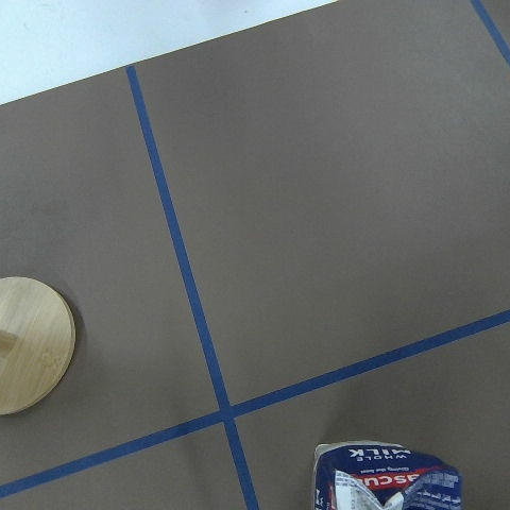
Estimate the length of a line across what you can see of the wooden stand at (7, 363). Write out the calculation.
Actual span ≈ 12.7 cm
Edge pixels: (7, 277), (7, 413)
Span in the image = 413 - 277 = 136 px
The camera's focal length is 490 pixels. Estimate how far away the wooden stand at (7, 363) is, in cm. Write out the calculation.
Distance from the camera = focal length × actual span / span in the image = 490 × 12.7 / 136 = 45.8 cm
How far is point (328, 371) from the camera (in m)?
0.447
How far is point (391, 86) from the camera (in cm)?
53.8
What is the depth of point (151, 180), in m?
0.518
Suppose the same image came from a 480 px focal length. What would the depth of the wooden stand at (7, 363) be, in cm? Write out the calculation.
Distance from the camera = focal length × actual span / span in the image = 480 × 12.7 / 136 = 44.8 cm
